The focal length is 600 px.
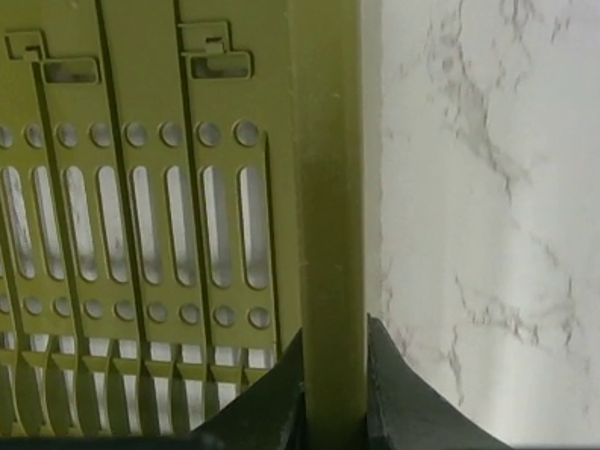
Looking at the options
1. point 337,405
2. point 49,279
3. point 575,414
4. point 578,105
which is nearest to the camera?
point 337,405

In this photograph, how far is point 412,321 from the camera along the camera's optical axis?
0.838ft

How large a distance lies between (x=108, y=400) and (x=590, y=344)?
0.689 ft

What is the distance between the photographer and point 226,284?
248 mm

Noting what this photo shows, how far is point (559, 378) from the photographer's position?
0.242 m

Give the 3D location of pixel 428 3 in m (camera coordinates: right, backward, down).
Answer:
(0.049, -0.226, -0.084)

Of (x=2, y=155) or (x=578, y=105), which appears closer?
(x=578, y=105)

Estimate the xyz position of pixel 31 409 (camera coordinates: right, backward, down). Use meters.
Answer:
(-0.122, -0.276, 0.085)

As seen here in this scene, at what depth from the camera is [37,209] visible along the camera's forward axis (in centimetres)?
25.7

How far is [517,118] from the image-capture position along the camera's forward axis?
0.226 m

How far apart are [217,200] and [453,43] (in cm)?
11.0

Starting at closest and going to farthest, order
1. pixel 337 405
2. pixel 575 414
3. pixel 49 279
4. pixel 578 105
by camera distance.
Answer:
1. pixel 337 405
2. pixel 578 105
3. pixel 575 414
4. pixel 49 279

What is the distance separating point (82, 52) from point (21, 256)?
93 mm

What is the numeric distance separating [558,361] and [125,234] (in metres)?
0.188

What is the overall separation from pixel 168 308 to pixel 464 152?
13.8 centimetres

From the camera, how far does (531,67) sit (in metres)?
0.220

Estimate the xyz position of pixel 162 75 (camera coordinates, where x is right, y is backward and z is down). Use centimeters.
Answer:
(-5.1, -23.1, -5.6)

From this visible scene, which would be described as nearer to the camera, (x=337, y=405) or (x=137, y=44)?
(x=337, y=405)

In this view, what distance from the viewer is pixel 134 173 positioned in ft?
0.803

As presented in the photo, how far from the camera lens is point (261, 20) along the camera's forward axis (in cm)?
21.9

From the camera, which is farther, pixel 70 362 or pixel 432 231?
pixel 70 362

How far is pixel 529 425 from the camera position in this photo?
250mm

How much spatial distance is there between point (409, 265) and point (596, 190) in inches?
3.15
